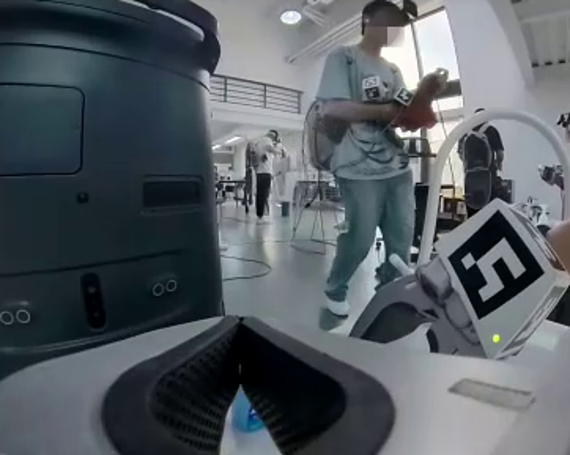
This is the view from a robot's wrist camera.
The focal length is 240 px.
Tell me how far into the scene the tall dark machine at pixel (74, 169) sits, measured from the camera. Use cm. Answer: 23.1 centimeters
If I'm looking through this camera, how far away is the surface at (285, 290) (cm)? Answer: 169.5 centimeters
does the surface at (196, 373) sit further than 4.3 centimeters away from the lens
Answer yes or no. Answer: Yes
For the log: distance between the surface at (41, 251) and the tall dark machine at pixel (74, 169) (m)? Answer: 0.121 meters
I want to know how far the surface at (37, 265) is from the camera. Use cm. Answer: 20.8 centimeters
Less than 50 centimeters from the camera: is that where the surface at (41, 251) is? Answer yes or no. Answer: Yes
